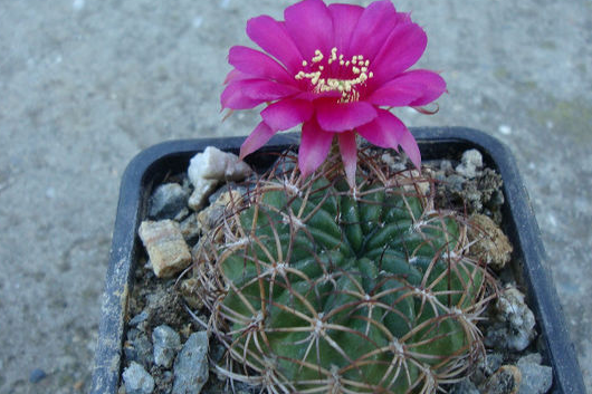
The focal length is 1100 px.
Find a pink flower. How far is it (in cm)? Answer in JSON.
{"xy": [333, 78], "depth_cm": 17.8}
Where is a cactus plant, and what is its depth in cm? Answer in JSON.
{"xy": [344, 292], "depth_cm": 17.2}
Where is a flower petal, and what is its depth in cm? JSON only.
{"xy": [254, 93], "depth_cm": 16.6}
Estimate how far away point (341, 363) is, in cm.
17.5
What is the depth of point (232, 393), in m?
0.199
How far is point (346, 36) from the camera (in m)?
0.181
